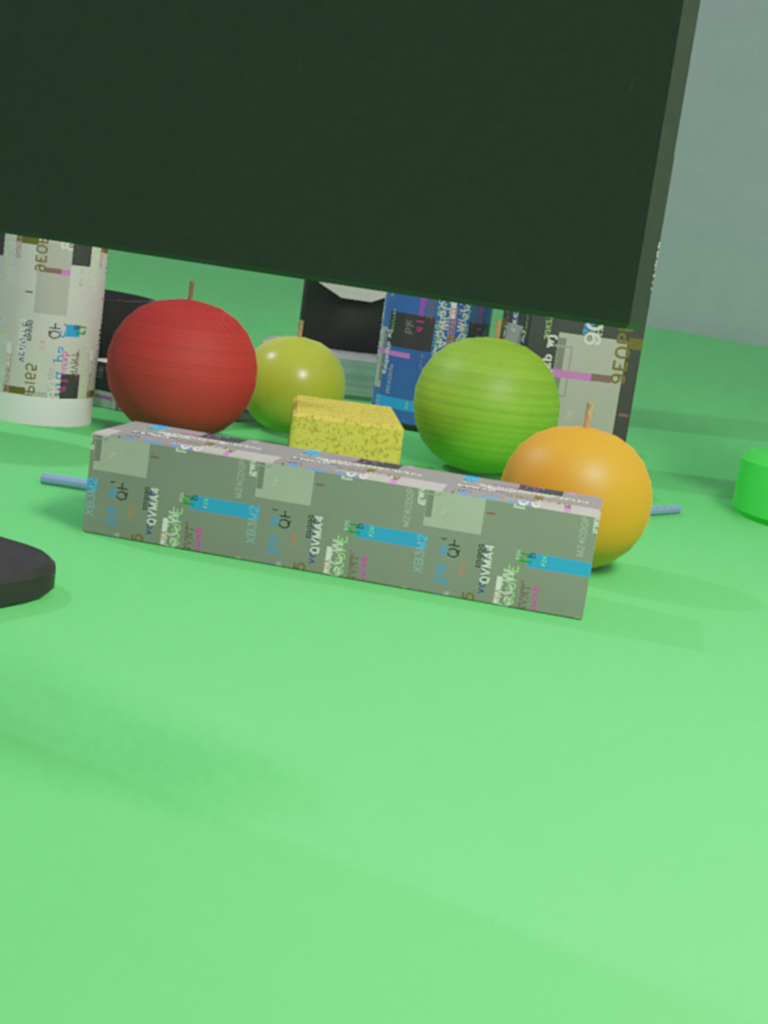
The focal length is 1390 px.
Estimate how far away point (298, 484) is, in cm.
48.4
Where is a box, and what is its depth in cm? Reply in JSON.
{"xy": [344, 517], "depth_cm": 48.3}
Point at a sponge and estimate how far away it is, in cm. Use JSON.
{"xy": [346, 429], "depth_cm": 69.5}
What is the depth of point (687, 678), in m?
0.421
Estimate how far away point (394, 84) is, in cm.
25.6
